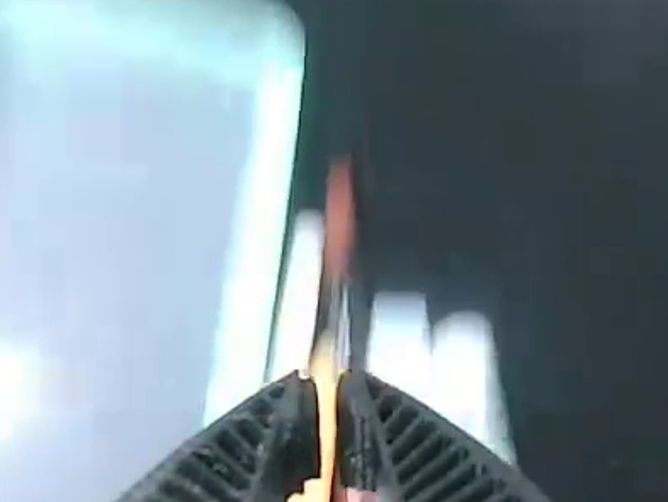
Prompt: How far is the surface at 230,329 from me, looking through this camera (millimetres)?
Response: About 241mm from the camera.

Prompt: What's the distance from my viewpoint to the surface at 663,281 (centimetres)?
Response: It's roughly 26.0cm from the lens.

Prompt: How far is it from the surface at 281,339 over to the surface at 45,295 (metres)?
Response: Approximately 0.075m.

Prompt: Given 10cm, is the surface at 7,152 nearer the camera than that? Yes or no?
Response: No

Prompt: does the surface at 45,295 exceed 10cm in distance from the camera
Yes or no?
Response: Yes

